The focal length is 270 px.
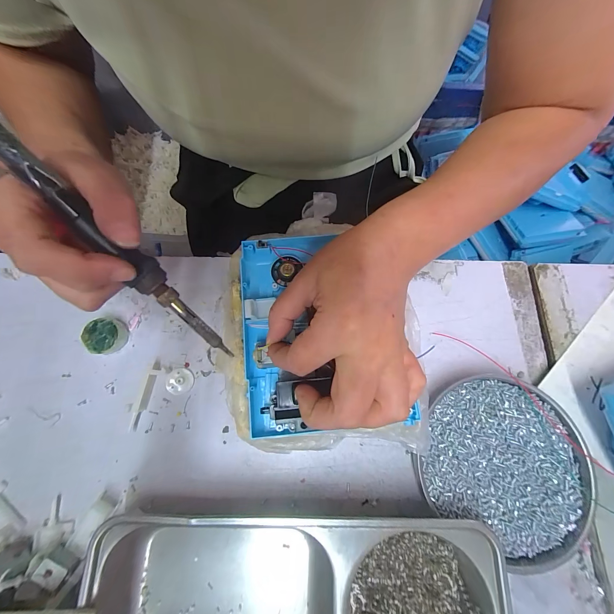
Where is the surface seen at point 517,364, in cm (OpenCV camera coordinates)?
(20.3, 5.5, 26.7)

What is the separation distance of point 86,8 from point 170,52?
0.180 feet

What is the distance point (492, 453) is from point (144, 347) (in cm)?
32.5

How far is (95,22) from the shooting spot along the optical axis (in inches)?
6.81

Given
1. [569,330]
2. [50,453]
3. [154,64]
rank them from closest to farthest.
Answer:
[154,64]
[50,453]
[569,330]

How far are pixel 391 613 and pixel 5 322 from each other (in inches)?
16.22

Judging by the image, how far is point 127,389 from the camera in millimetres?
252

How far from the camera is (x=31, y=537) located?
0.218 m

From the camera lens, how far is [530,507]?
22.1 centimetres

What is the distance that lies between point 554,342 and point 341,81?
0.978ft

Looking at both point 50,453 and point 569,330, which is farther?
point 569,330

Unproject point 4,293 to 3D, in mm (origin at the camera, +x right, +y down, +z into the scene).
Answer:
(-304, -14, 271)

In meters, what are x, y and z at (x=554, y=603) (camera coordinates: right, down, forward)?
(0.190, 0.228, 0.218)

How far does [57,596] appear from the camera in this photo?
198mm

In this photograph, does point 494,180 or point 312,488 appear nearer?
point 494,180

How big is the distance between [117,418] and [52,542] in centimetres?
9.4

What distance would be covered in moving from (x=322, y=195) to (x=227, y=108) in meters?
0.102

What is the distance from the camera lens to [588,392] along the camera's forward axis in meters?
0.254

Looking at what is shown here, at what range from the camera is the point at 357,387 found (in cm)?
15.3

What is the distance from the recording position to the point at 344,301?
0.155 metres

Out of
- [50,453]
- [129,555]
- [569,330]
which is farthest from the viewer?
[569,330]

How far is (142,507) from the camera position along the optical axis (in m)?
0.228

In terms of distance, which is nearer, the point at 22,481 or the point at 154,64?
the point at 154,64
